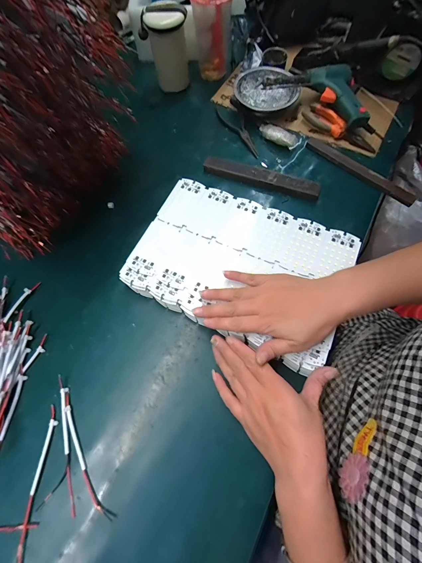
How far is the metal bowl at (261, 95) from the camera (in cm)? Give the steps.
Opposite edges: (233, 90), (301, 90)
True size across the line of sight ~ 14.0 cm
Size in pixels = 301 - 233 = 68 px
Focal length ~ 260 px
Distance from the camera = focal length * true size / size in pixels = 260 * 14.0 / 68 = 53.5 cm
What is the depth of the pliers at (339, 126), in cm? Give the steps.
Opposite edges: (314, 103), (374, 153)
True size across the line of sight ~ 15.3 cm
Size in pixels = sqrt((374 - 314)**2 + (153 - 103)**2) = 78 px
Distance from the camera = focal length * true size / size in pixels = 260 * 15.3 / 78 = 51.0 cm
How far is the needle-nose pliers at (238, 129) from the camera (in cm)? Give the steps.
Opposite edges: (215, 109), (258, 154)
True size across the line of sight ~ 12.6 cm
Size in pixels = sqrt((258 - 215)**2 + (154 - 109)**2) = 62 px
Distance from the camera = focal length * true size / size in pixels = 260 * 12.6 / 62 = 52.8 cm
